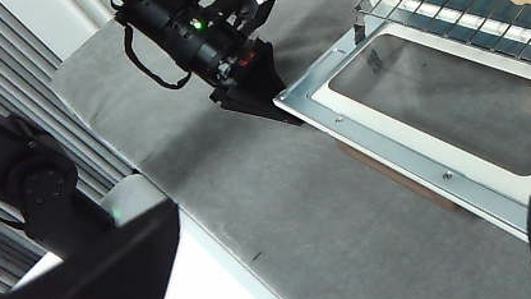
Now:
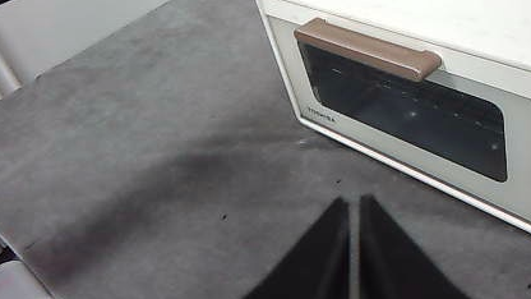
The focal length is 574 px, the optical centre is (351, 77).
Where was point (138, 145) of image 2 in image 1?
hidden
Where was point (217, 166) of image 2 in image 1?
[303, 67]
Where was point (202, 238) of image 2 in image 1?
[299, 135]
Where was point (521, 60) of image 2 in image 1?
out of view
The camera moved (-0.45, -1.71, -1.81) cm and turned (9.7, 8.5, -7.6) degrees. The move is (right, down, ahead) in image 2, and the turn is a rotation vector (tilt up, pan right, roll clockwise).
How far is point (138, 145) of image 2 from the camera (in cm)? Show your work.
Match in image 1: hidden, so can't triangulate
Estimated depth ~ 71.5 cm
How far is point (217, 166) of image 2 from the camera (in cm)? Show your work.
Match in image 1: (303, 67)
Lens distortion: small
Without the rotation = (303, 67) rotated by (-9.7, -8.5, 7.6) degrees = (210, 153)
Shift in y = 153 - 166 = -13 px
Pixels from centre = 153 - 77 = 76 px
Depth = (focal length * move down - pixels from centre * move ahead) / shift = (574 * (-1.71) - 76 * (-1.81)) / (-13) = (-981.54 - (-137.56)) / (-13) = -843.98 / (-13) = 64.9 cm
